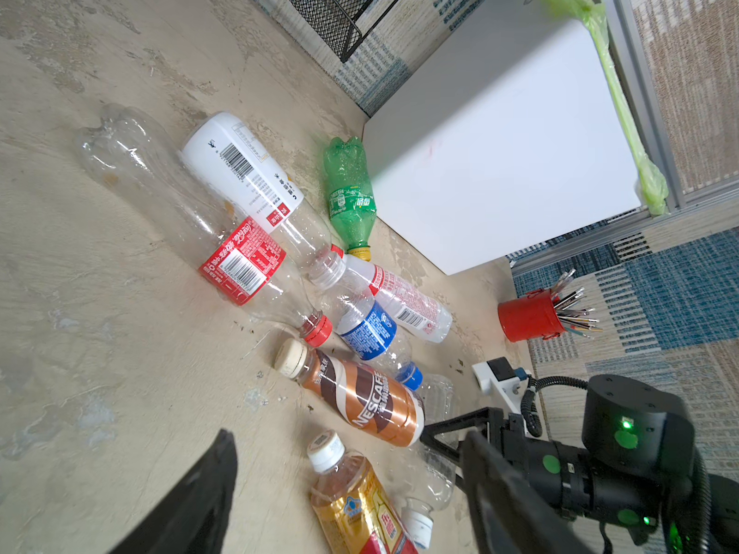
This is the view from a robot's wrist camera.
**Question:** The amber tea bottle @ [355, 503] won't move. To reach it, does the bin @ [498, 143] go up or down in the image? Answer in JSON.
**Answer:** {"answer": "down"}

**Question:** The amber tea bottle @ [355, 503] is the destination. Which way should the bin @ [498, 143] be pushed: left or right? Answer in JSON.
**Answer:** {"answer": "left"}

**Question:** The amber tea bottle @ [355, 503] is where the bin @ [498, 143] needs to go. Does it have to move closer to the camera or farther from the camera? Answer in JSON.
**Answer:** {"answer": "closer"}

